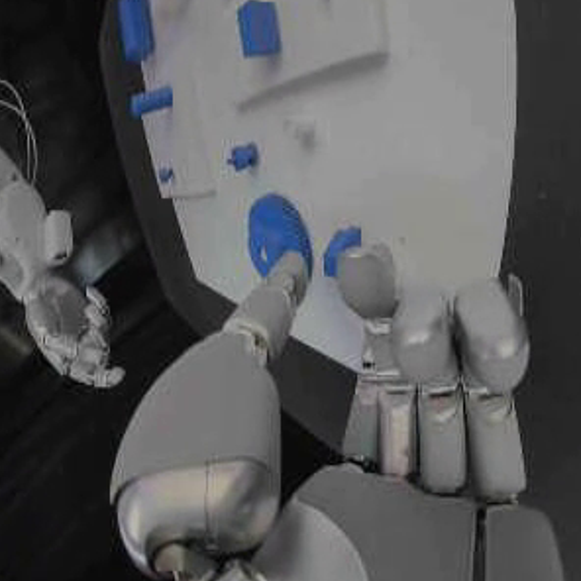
Camera-to-point x=448, y=67 range? Roughly is fine. Say it as you would aloud. eight centimetres
Report the depth difference of point x=205, y=110 with respect to point x=572, y=293. Roughly is fine. Say it as you would aloud. fourteen centimetres
What's the distance between point x=116, y=254 and point x=409, y=73? Roughly is fine. Say it as you would aloud. one hundred fifteen centimetres
Determine whether point x=409, y=73 or point x=116, y=254 is closer to the camera. point x=409, y=73
how far past point x=436, y=140 is point x=130, y=265, depth-wise
Roughly is fine. Say it as you would aloud. ninety-five centimetres
Estimate the real-world distance between point x=205, y=110 and point x=572, y=293. Roughly is fine. Say it as you would aloud. twenty-seven centimetres
how far away is point x=448, y=67 from point x=130, y=265
Roughly is fine. Say it as you would aloud. one hundred twenty-two centimetres
